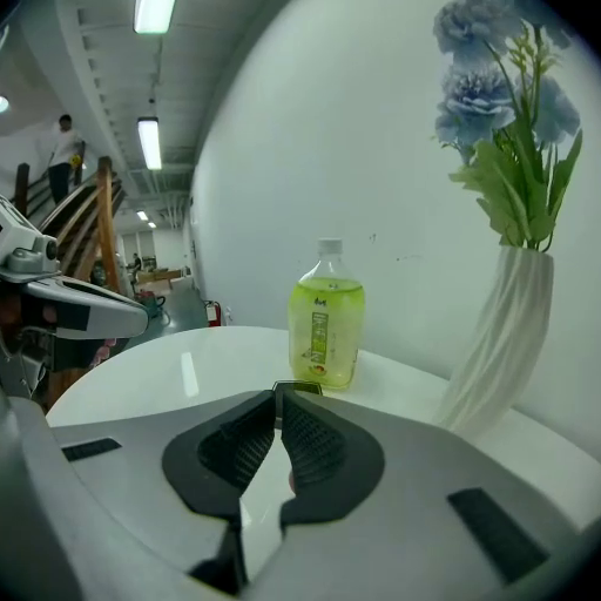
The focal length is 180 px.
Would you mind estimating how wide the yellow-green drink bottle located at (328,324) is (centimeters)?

9.6 cm

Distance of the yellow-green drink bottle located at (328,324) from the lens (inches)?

8.0 in

